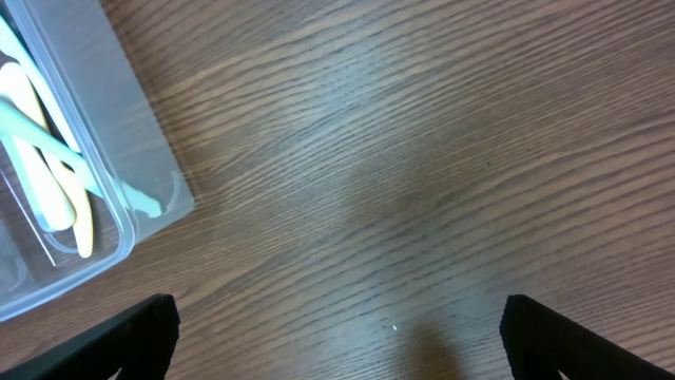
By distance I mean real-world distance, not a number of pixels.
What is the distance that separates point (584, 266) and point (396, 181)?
0.520ft

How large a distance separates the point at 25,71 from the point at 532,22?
0.407 m

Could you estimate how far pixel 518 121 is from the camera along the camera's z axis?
0.252m

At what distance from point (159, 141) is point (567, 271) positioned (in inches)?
13.31

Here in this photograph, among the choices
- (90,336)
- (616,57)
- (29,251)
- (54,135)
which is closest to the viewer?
(90,336)

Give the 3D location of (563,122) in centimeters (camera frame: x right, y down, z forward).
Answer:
(16.7, -4.8, 24.8)

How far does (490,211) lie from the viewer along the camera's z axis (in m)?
0.263

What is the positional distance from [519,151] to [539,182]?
28 mm

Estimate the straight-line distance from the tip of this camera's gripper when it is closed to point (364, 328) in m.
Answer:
0.215

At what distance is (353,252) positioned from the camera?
283mm

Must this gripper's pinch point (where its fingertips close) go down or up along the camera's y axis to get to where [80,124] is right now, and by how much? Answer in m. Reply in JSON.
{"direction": "up", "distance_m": 0.071}

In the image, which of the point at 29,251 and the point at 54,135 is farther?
the point at 29,251

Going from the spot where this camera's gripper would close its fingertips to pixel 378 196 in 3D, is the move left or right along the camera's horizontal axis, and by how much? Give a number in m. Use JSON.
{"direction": "right", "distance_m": 0.035}

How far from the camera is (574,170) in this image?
0.825 ft

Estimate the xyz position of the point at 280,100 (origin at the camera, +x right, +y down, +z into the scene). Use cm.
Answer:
(-4.3, -7.0, 27.2)

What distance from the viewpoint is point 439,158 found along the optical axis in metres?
0.263

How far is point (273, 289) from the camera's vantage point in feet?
0.974

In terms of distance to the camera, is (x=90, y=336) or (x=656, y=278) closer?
(x=90, y=336)

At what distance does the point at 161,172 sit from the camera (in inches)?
10.27

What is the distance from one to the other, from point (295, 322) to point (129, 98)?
225 mm

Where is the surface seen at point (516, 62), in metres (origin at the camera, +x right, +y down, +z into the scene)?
(0.132, -0.091, 0.246)

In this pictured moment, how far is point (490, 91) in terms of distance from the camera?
25.1 centimetres

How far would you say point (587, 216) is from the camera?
0.255 meters

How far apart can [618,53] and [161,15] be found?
13.50 inches

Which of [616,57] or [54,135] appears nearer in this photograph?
[616,57]

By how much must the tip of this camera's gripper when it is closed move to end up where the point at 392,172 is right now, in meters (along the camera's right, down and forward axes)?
(0.046, -0.048, 0.174)

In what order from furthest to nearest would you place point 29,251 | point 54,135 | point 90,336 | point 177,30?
point 29,251
point 54,135
point 177,30
point 90,336
